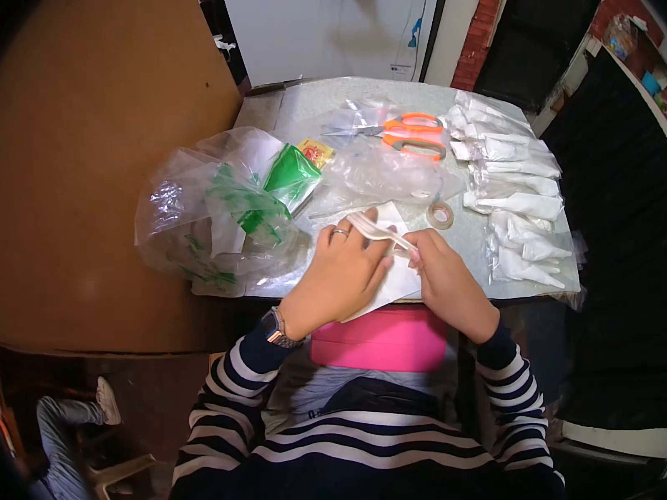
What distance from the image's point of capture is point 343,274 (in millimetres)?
263

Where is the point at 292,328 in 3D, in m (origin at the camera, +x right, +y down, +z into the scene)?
(-0.042, 0.080, 0.251)

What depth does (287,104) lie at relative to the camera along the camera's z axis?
424 mm

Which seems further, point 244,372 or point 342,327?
point 342,327

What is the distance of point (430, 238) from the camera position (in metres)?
0.269

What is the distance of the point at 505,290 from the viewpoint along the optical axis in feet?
0.967

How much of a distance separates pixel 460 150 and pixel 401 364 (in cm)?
37.3

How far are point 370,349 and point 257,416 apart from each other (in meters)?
0.249

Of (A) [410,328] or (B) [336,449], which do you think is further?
(A) [410,328]

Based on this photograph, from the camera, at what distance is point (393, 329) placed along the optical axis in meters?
0.408

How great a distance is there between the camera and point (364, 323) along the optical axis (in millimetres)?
413

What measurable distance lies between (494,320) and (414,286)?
11.1 centimetres

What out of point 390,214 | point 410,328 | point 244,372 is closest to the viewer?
point 244,372

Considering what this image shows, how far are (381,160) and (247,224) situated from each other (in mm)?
188

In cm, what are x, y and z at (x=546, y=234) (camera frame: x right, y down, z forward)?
(33.2, -2.6, 29.7)

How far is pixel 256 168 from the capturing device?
315 millimetres

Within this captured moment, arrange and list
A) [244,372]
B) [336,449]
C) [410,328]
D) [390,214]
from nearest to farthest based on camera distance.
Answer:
1. [336,449]
2. [244,372]
3. [390,214]
4. [410,328]

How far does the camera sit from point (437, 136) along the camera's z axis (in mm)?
375

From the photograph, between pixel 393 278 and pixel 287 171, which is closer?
pixel 393 278

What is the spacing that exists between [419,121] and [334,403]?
0.505m

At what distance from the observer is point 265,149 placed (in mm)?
322

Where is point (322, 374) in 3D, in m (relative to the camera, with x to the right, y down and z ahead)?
(-0.021, 0.221, 0.417)

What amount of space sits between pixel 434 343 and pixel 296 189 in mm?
344
